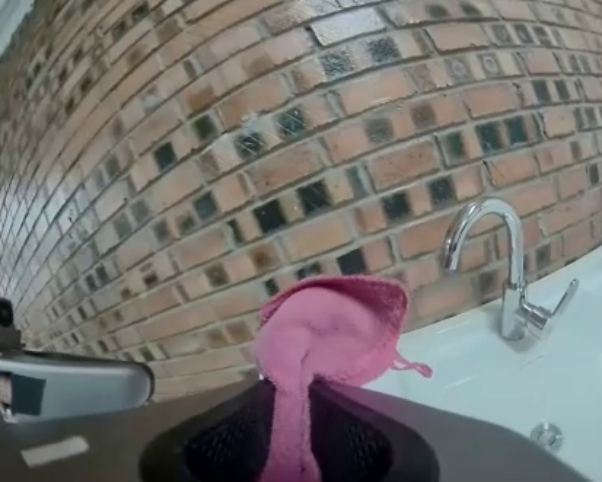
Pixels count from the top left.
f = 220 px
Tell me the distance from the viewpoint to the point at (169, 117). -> 34 cm
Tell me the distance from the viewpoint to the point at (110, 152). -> 36 cm
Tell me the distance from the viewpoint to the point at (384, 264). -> 35 cm
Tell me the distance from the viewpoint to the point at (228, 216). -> 36 cm
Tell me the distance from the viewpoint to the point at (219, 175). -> 35 cm
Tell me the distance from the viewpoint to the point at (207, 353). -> 44 cm
